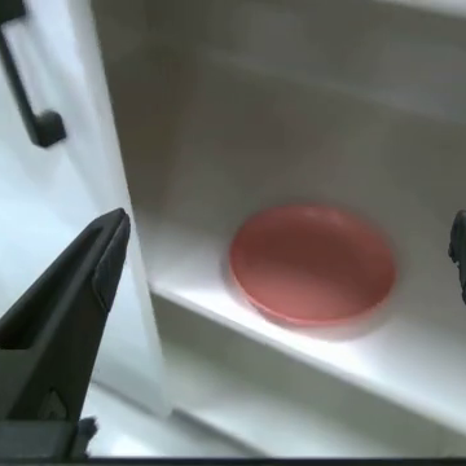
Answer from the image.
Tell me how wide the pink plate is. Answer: 159 mm
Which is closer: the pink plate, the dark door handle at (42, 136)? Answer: the dark door handle
